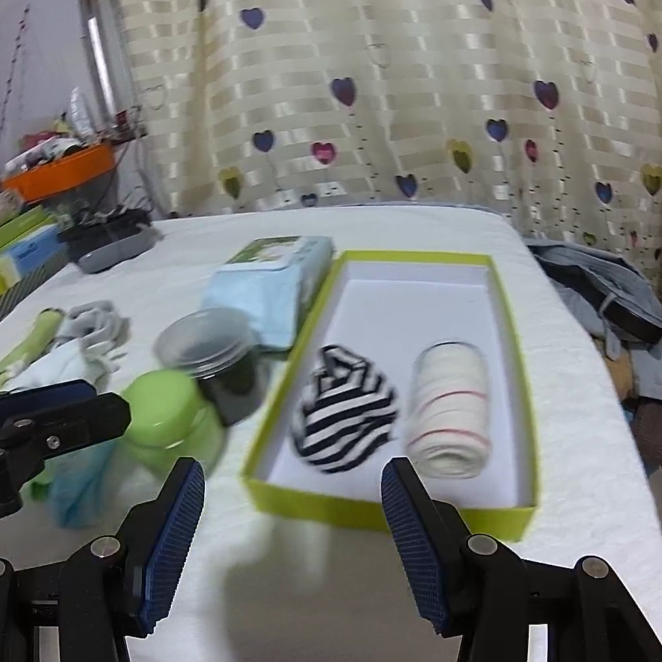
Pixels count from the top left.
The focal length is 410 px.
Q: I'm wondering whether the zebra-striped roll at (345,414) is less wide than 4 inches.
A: Yes.
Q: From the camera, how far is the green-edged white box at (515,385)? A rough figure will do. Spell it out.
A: Nine inches.
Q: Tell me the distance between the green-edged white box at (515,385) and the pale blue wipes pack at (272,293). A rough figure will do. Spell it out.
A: Seven inches.
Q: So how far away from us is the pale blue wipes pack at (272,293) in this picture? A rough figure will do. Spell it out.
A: Twelve inches.
